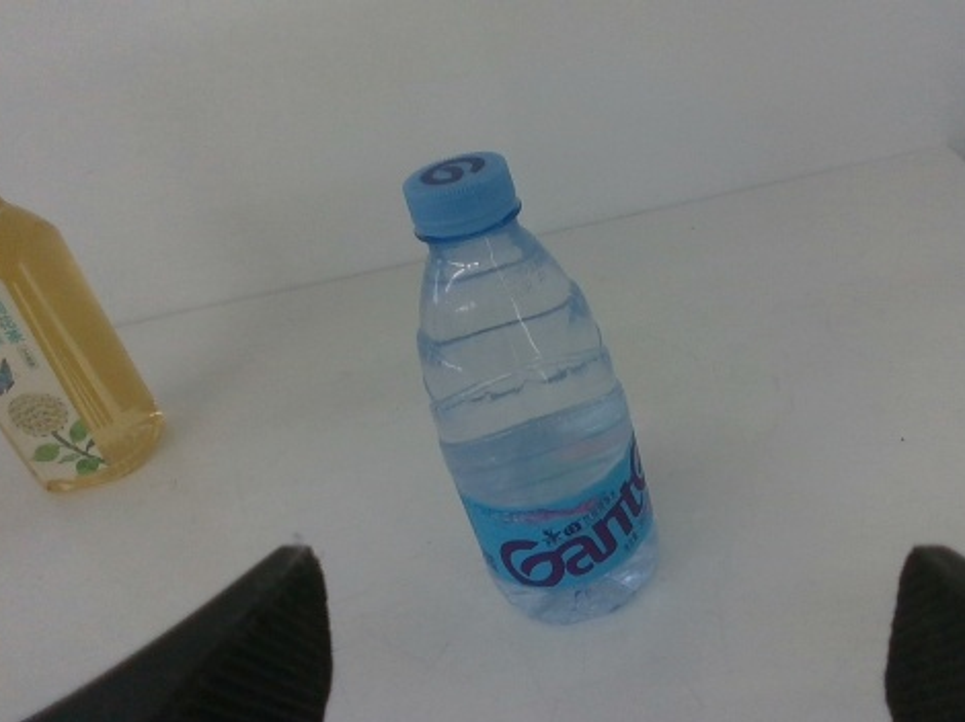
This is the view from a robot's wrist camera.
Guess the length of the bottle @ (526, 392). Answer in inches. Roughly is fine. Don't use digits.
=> six inches
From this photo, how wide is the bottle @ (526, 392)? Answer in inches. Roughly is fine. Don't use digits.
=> two inches
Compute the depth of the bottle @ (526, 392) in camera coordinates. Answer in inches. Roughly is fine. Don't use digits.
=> eleven inches
